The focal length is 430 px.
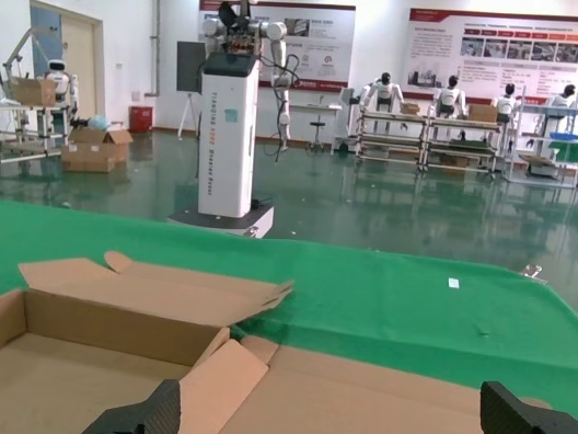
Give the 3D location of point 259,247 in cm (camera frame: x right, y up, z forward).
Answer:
(-5.3, -5.5, 79.6)

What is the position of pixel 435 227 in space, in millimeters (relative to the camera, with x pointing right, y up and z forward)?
(1251, -89, 3648)

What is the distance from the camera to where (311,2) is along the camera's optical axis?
6.226 m

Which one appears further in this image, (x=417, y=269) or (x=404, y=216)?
(x=404, y=216)

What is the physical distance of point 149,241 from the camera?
796 millimetres

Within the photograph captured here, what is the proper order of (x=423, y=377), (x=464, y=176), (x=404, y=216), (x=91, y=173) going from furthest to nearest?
(x=464, y=176)
(x=91, y=173)
(x=404, y=216)
(x=423, y=377)

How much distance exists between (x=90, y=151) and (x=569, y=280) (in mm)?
4608

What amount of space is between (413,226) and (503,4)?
13.700 ft

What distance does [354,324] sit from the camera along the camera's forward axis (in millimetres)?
554

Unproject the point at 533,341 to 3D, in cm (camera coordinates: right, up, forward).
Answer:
(31.4, -15.9, 54.0)

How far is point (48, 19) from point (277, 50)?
419.4 centimetres

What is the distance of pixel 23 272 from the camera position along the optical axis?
53.2 centimetres

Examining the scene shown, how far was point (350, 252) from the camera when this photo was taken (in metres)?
0.793

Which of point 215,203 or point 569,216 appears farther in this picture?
point 569,216

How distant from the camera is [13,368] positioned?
0.432 metres

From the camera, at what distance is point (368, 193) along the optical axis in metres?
4.569

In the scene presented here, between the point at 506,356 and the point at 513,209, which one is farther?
the point at 513,209

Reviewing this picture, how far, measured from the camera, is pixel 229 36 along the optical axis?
2498mm

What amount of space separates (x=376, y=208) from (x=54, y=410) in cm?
382.8

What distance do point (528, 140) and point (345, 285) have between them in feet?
20.058

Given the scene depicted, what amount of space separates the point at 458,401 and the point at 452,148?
5950mm

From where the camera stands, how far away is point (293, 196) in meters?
4.233

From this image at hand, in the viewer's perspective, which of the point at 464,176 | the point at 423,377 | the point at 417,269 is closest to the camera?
the point at 423,377
